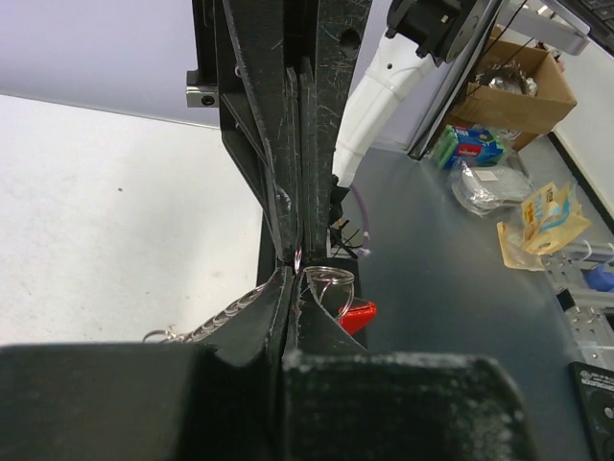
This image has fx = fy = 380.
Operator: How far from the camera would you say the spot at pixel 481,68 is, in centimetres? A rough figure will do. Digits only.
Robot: 87
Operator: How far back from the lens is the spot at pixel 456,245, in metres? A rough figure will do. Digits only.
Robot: 0.70
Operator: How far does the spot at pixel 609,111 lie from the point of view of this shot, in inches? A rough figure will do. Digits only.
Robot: 88
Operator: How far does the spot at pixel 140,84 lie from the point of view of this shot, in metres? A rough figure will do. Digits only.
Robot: 0.74
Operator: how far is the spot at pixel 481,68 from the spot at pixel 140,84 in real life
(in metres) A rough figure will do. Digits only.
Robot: 0.75
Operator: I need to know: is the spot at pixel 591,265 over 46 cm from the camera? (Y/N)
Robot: Y.
